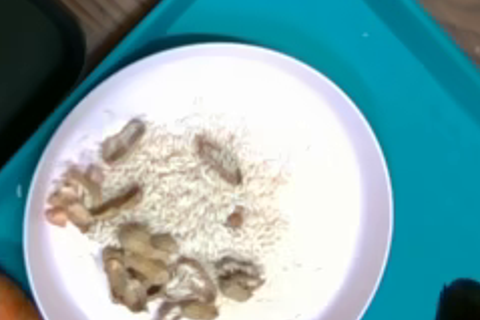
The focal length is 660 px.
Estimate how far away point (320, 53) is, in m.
0.342
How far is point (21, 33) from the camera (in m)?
0.317
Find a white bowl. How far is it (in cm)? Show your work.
Location: (244, 83)
Edges: (25, 225), (390, 225)
Apparent span = 390 − 25 = 365 px
Real span ≈ 18.6 cm
Depth = focal length × real span / apparent span = 660 × 18.6 / 365 = 33.6 cm
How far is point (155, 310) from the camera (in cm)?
34.0
